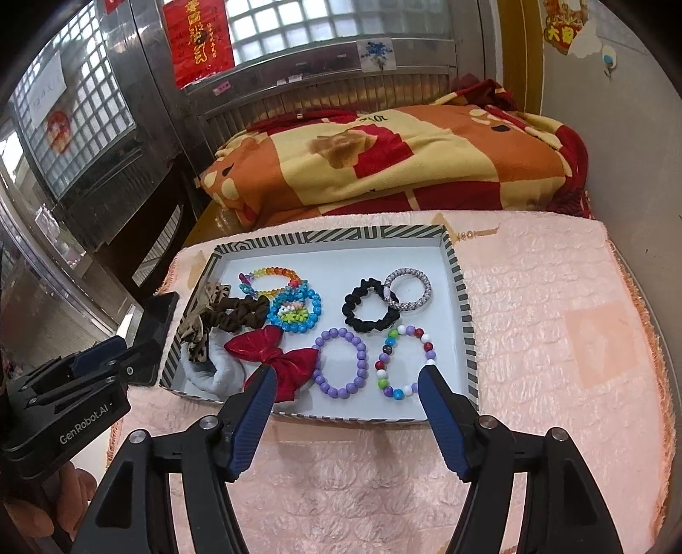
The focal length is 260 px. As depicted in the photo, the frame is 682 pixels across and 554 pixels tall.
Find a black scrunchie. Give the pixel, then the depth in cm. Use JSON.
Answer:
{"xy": [369, 305], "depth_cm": 29.2}

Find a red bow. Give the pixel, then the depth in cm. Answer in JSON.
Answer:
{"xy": [273, 354], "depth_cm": 25.5}

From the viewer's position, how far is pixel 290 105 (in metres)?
0.483

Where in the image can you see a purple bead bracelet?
(341, 362)

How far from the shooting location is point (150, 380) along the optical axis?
27.4 cm

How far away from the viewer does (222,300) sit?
30.6 cm

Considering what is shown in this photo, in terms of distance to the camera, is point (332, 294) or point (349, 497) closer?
point (349, 497)

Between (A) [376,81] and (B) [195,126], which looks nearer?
(A) [376,81]

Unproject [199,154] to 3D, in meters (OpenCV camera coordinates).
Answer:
(-0.392, -0.399, 0.553)

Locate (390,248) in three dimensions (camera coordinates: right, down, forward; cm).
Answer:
(6.1, -7.0, 33.6)

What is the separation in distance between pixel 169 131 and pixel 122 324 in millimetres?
1776

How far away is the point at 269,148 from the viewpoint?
1.198 feet

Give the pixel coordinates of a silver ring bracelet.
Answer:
(407, 288)

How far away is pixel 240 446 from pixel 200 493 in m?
0.026

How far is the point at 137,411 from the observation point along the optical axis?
25.4 centimetres

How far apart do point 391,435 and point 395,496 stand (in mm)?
58

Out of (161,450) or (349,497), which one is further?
(349,497)

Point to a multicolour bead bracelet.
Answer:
[405, 362]

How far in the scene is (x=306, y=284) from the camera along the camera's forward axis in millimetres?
314

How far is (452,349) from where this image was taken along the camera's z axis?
24.4 centimetres

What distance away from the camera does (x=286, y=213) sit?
0.386 metres

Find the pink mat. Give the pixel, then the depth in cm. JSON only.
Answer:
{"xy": [554, 341], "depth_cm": 22.3}

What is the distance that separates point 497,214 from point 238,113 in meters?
0.603
